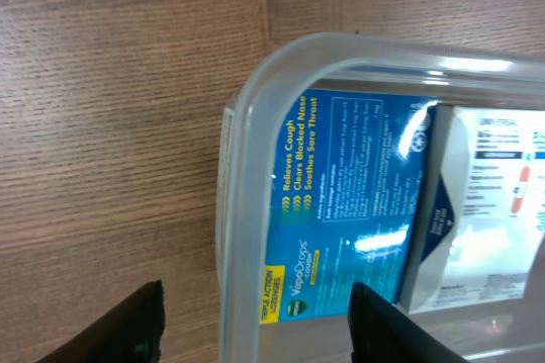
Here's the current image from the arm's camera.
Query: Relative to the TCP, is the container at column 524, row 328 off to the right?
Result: yes
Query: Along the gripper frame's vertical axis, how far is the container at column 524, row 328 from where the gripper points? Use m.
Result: 0.151 down
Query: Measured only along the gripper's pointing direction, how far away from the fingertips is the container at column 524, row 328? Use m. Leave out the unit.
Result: 0.115
